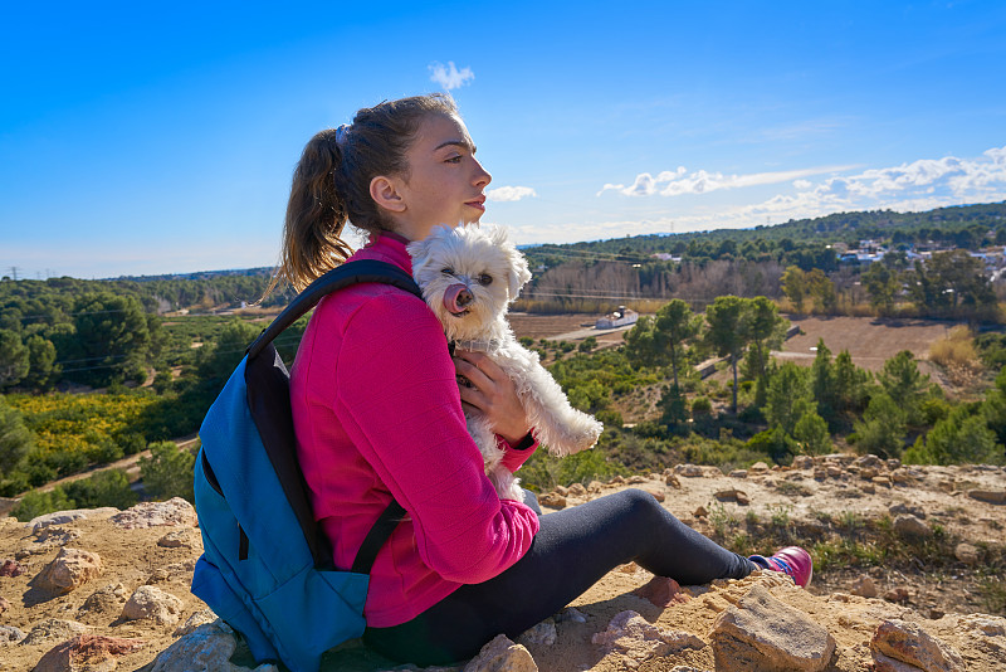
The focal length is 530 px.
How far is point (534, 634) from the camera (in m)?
2.025
